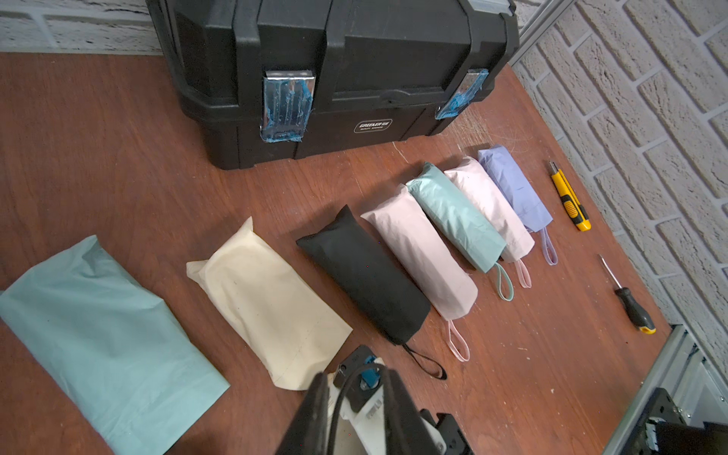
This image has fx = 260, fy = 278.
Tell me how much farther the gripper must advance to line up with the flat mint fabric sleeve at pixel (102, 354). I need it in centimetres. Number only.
8

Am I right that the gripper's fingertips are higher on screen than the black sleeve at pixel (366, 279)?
No.

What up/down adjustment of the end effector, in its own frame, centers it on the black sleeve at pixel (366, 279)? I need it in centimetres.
9 down

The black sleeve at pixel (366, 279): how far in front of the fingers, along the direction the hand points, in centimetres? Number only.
18

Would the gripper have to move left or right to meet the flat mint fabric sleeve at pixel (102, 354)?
left

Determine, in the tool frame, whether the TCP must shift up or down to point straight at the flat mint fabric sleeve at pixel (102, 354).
down

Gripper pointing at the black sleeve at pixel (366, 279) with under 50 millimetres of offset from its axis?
No.

